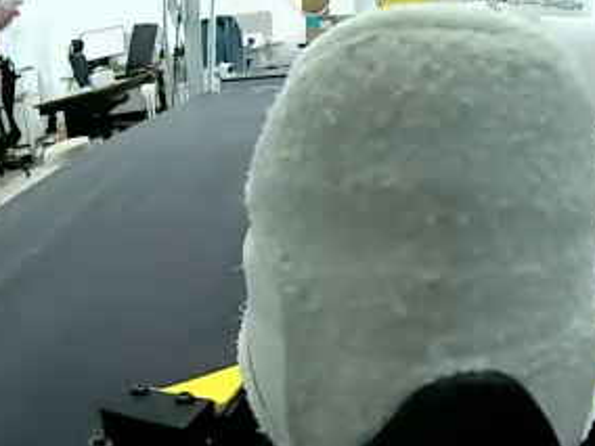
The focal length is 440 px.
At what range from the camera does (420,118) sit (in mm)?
61

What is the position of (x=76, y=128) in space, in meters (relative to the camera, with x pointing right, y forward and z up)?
(-1.953, 3.403, 0.754)

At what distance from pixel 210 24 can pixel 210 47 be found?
13.7cm

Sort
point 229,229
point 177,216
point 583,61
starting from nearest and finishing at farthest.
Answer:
point 229,229, point 177,216, point 583,61

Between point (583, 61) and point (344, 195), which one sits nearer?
point (344, 195)

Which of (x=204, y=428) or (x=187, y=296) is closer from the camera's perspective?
(x=204, y=428)

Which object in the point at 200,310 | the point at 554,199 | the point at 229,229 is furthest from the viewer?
the point at 229,229

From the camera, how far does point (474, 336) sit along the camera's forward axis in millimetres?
61

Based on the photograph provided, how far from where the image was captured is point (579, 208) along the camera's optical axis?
0.199 feet

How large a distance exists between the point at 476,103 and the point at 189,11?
2154 mm

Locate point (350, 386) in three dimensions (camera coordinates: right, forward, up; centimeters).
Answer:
(0.7, 6.6, -2.6)

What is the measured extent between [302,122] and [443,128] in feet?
0.07

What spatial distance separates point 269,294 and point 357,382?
0.067 feet

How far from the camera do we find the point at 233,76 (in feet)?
4.29

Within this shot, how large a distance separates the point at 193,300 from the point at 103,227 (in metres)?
0.14

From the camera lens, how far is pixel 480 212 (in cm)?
6.0

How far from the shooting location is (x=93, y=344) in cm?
18.3

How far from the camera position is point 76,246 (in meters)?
0.28

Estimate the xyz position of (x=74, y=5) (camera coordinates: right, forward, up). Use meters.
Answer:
(-3.071, 4.659, 2.632)

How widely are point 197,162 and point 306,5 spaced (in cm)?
406.3

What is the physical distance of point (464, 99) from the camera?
59mm

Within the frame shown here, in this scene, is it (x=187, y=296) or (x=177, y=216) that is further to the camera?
(x=177, y=216)

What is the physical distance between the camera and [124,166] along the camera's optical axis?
17.76 inches
